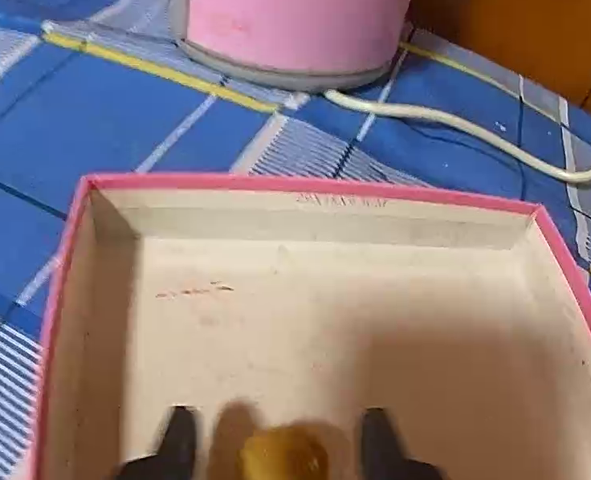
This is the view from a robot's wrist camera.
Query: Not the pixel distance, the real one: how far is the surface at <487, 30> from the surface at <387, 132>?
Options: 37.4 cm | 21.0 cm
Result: 21.0 cm
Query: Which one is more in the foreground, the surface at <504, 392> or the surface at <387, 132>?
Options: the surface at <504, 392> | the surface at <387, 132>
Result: the surface at <504, 392>
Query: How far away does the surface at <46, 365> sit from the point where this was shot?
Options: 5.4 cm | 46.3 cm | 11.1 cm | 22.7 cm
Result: 11.1 cm
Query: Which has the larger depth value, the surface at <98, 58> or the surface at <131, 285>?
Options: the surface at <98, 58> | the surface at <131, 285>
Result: the surface at <98, 58>
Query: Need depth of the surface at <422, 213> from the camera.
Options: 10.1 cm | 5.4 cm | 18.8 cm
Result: 18.8 cm
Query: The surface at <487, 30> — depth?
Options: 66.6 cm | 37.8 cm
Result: 37.8 cm
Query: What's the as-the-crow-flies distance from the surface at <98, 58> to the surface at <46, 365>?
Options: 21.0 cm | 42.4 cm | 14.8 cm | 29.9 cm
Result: 21.0 cm
